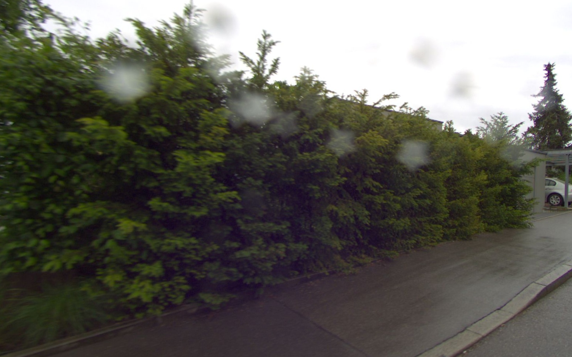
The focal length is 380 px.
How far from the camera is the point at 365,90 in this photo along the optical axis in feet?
19.4

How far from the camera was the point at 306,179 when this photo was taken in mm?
4550

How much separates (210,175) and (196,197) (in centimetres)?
72

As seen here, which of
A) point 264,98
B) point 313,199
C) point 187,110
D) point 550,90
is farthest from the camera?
point 550,90

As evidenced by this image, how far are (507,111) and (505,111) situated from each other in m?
0.06

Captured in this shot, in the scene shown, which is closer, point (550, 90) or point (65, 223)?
point (65, 223)

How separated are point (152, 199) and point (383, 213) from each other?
12.5 ft

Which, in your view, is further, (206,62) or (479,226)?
(479,226)

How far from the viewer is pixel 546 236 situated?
8202mm

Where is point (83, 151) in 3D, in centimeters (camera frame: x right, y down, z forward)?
(-186, -24, 363)

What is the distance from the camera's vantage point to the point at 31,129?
125 inches

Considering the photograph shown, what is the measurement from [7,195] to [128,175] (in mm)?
929

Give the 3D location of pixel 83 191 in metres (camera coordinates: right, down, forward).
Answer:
(-1.82, 0.11, 3.56)

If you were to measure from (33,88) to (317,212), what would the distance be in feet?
10.2

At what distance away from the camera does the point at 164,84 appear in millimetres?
3199

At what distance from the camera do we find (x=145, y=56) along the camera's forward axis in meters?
3.88

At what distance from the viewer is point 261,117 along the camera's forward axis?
14.9 ft

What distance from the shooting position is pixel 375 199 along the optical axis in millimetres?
5248

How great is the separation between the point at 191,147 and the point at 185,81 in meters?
0.60

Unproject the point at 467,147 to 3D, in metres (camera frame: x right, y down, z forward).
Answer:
(3.95, -0.66, 8.20)

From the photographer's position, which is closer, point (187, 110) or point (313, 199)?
point (187, 110)

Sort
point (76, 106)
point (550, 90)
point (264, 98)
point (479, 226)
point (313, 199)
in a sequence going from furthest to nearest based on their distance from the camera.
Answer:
1. point (550, 90)
2. point (479, 226)
3. point (313, 199)
4. point (264, 98)
5. point (76, 106)

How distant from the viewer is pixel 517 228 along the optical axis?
9383mm
